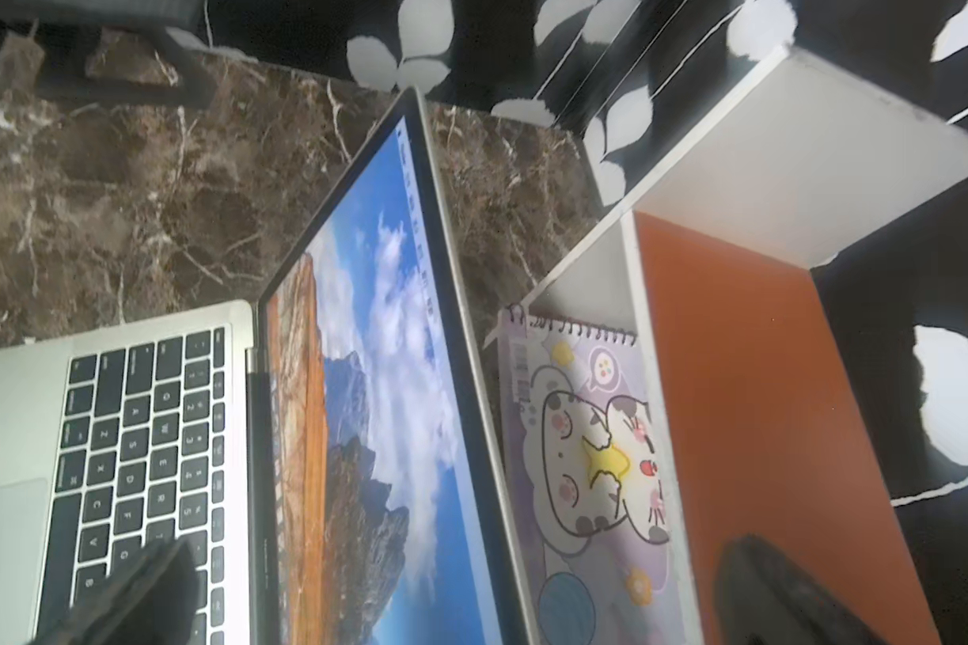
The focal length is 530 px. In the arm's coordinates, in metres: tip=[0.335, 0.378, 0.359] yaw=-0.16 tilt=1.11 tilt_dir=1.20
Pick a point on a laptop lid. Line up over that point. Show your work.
Laptop lid: pixel (390, 629)
Going straight down, the gripper lands at: (273, 620)
Error right in the picture ≈ 0.027 m
Error up in the picture ≈ -0.006 m
Picture right, in the arm's axes = (cos(yaw), sin(yaw)) = (cos(-0.16), sin(-0.16)) = (0.987, -0.159)
Picture up, in the arm's axes = (-sin(yaw), cos(yaw)) = (0.159, 0.987)
Move = error right * picture right + error up * picture up = 0.027 * (0.987, -0.159) + (-0.006) * (0.159, 0.987) = (0.026, -0.010) m
Target = tip + move = (0.335, 0.378) + (0.026, -0.010) = (0.361, 0.368) m
Distance to move = sqrt(0.026^2 + (-0.010)^2) = 0.028 m
Lined up already (within 0.02 m)? 0.028 >= 0.02, so no
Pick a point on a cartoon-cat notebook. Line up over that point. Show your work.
Cartoon-cat notebook: pixel (586, 474)
Going straight down, the gripper lands at: (273, 620)
Error right in the picture ≈ 0.188 m
Error up in the picture ≈ 0.082 m
Picture right, in the arm's axes = (cos(yaw), sin(yaw)) = (cos(-0.16), sin(-0.16)) = (0.987, -0.159)
Picture up, in the arm's axes = (-sin(yaw), cos(yaw)) = (0.159, 0.987)
Move = error right * picture right + error up * picture up = 0.188 * (0.987, -0.159) + 0.082 * (0.159, 0.987) = (0.199, 0.051) m
Target = tip + move = (0.335, 0.378) + (0.199, 0.051) = (0.534, 0.429) m
Distance to move = sqrt(0.199^2 + 0.051^2) = 0.205 m
Lined up already (within 0.02 m)? 0.205 >= 0.02, so no
